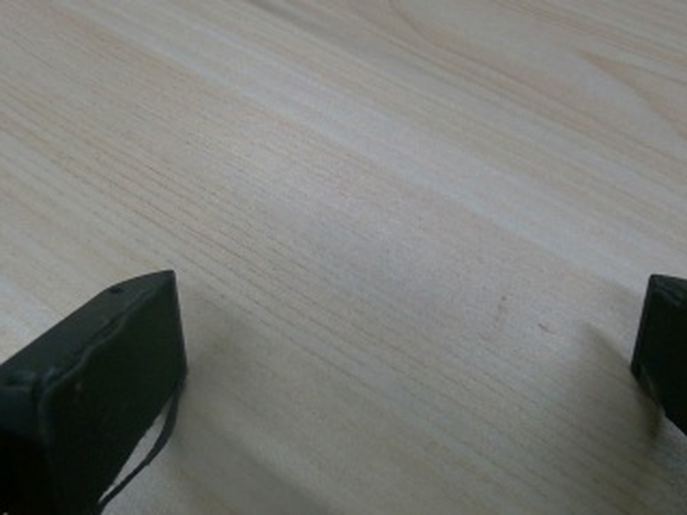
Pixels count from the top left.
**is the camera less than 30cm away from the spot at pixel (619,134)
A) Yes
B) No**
A)

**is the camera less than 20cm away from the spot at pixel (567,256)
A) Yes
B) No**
A)

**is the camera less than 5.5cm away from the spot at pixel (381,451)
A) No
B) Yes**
A)

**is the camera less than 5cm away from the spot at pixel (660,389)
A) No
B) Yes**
A)

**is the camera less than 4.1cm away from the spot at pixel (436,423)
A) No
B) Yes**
A)

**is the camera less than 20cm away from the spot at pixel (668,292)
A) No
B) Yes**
B)

